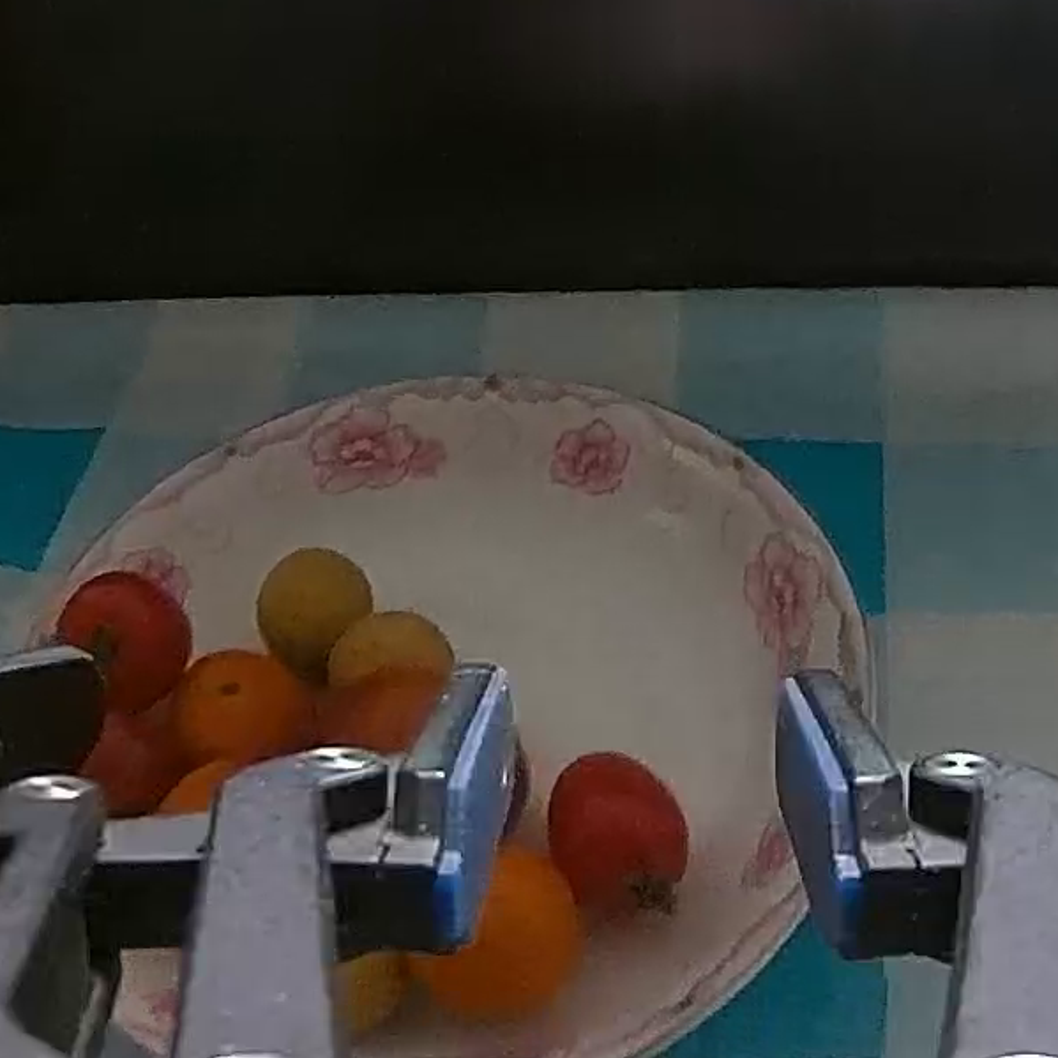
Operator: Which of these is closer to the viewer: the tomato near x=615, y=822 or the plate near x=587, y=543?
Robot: The tomato.
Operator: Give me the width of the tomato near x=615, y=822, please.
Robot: About 2.6 centimeters.
